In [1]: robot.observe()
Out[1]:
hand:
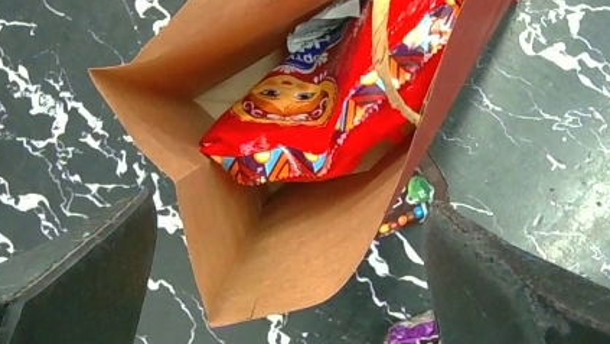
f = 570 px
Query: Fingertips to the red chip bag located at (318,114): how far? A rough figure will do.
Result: 0.17 m.
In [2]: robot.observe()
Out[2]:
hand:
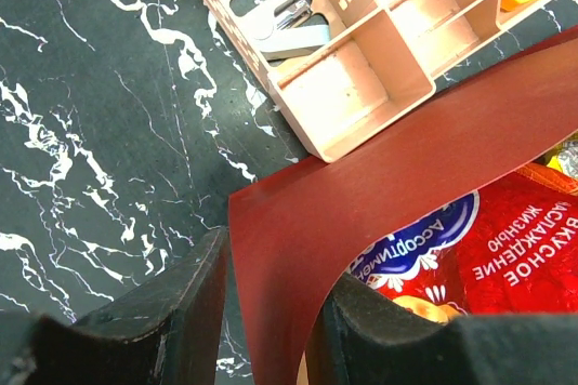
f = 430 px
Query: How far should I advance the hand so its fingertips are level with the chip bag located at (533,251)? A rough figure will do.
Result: 0.04 m.
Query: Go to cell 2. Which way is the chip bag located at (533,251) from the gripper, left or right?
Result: Right.
